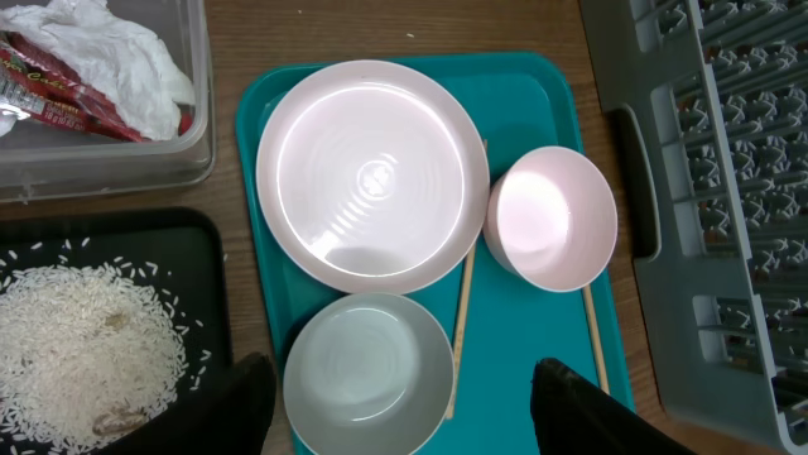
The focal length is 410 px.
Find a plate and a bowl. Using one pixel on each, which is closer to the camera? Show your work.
Plate: pixel (371, 166), depth: about 33.8 cm
Bowl: pixel (551, 220), depth: about 37.9 cm
Comparison: 33.8 < 37.9
Closer: plate
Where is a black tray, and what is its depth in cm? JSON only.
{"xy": [167, 238], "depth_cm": 29.0}
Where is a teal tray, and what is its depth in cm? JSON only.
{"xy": [525, 326], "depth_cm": 37.2}
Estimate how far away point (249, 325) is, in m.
0.303
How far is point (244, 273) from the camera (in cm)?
30.5
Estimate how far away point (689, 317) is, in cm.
37.3
